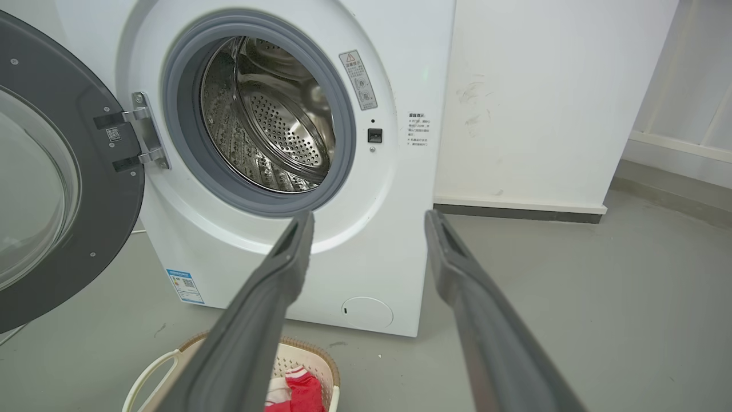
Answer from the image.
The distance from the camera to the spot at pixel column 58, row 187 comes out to 0.404m.
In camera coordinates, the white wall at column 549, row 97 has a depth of 0.869m.
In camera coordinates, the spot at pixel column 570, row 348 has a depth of 0.634m.
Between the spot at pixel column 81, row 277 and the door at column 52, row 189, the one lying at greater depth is the spot at pixel column 81, row 277.
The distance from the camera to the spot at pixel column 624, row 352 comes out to 0.613m.
